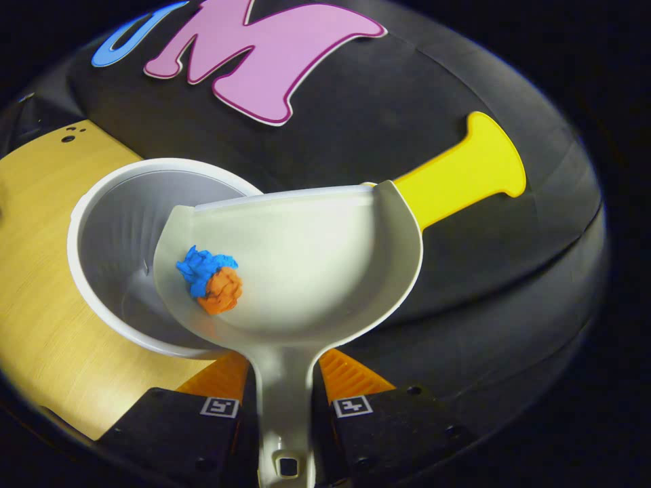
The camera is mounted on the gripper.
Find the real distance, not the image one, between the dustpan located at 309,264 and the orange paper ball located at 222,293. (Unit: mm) 71 mm
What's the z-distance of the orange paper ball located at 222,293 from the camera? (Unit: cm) 14.4 cm
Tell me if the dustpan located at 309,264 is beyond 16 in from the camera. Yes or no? no
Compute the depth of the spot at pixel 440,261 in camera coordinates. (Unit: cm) 32.7 cm
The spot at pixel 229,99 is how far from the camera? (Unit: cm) 20.2 cm
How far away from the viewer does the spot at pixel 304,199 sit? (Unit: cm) 18.4 cm
